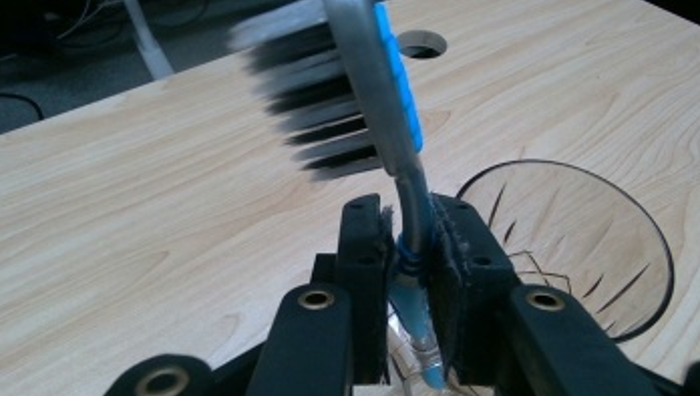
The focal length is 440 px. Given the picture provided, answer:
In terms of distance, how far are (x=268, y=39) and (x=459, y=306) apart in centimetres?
5.6

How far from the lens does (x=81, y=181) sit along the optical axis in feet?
1.012

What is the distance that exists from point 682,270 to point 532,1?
32.9 centimetres

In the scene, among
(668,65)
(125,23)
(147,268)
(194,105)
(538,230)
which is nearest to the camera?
(538,230)

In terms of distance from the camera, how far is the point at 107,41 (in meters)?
1.672

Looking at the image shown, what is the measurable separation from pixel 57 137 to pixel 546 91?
39.2cm

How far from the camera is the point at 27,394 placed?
0.219m

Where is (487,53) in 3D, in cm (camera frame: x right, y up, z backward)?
(12.7, 13.3, -40.1)

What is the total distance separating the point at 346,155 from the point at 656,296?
12.6cm

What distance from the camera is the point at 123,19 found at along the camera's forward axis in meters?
1.772

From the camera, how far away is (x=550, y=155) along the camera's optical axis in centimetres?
31.7

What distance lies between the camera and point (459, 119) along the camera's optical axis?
0.344 m

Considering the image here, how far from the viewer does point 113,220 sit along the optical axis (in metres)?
0.287

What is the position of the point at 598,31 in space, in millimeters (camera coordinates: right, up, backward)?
(244, 164, -423)

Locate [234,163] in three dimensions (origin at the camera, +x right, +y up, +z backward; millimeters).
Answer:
(-83, 24, -318)

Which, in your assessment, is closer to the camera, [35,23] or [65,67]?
[35,23]

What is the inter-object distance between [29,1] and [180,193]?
1423mm

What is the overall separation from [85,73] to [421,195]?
178.8 centimetres

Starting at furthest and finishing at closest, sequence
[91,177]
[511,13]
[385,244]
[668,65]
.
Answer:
[511,13] > [668,65] > [91,177] > [385,244]

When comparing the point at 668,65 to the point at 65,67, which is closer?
the point at 668,65

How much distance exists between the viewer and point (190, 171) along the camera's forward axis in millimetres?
313

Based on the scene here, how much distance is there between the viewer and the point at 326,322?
6.6cm

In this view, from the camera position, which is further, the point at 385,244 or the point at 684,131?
the point at 684,131
